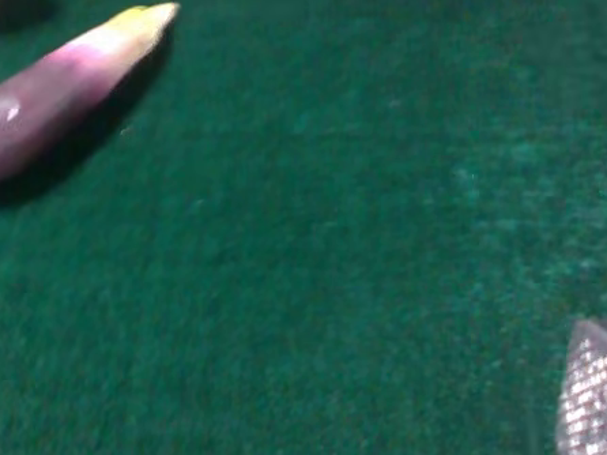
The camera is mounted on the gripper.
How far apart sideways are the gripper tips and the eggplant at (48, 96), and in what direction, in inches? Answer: left 3.9in
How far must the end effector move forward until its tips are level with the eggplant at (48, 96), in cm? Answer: 35.3cm
